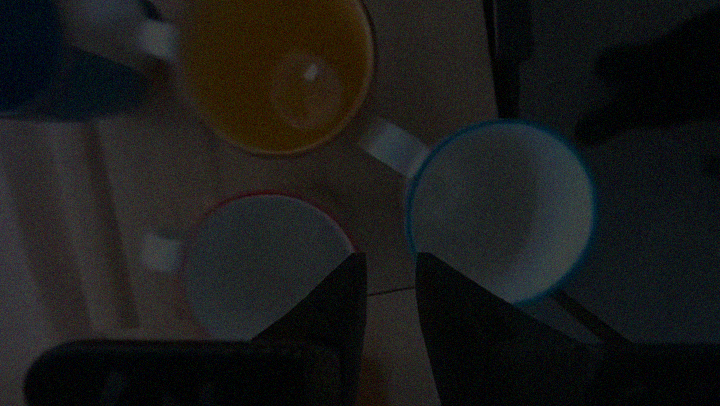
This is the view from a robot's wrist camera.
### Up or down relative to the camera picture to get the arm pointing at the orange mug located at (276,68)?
up

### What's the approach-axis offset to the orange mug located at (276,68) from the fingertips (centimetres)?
about 16.4cm

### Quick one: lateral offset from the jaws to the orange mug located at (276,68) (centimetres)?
left: 6.9cm

